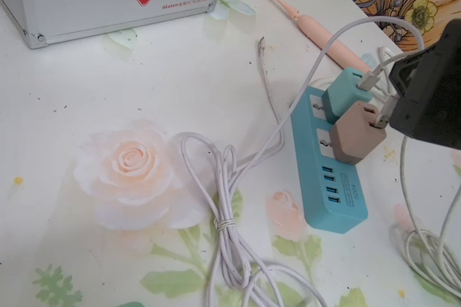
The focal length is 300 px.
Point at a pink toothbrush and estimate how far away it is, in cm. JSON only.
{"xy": [319, 35], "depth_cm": 48.1}
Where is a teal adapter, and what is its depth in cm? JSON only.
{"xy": [343, 93], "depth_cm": 32.7}
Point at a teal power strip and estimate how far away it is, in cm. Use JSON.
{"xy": [334, 202], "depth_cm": 28.9}
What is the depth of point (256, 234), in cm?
27.5
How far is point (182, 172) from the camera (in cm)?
28.5
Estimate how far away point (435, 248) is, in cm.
33.1
